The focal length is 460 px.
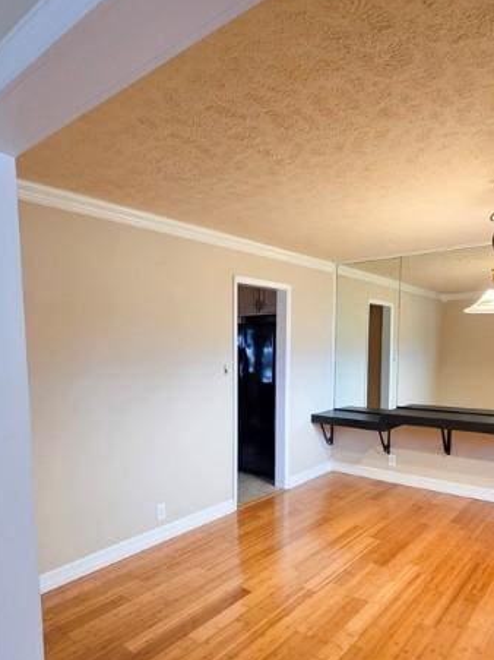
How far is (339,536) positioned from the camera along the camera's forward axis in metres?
3.44

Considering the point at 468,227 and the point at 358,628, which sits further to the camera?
the point at 468,227

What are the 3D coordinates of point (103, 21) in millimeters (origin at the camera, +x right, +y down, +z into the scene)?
(-230, -476, 782)

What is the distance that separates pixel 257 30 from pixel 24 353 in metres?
1.17

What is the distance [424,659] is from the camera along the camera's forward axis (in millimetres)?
2068

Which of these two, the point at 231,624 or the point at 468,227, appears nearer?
the point at 231,624

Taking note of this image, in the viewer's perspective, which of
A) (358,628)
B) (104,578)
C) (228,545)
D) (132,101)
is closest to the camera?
(132,101)

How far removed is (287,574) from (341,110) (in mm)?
2592

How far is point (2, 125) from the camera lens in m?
1.08

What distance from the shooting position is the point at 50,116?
1077 millimetres

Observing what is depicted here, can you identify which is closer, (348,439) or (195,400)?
(195,400)

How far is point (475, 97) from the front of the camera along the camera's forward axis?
6.20 feet

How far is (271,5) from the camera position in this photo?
139 centimetres

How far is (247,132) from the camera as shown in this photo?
2128mm

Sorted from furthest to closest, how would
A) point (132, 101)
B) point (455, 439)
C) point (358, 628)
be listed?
point (455, 439) → point (358, 628) → point (132, 101)

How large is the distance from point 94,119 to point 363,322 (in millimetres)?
3921

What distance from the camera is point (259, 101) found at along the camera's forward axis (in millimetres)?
1883

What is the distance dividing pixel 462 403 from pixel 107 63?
448 centimetres

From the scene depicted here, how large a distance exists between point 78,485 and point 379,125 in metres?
2.54

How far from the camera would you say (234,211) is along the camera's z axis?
3261mm

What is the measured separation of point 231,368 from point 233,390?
0.20 metres

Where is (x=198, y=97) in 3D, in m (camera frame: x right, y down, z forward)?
(-0.19, -0.85, 1.83)

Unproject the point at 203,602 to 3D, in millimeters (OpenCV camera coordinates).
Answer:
(-254, 1594, 2501)
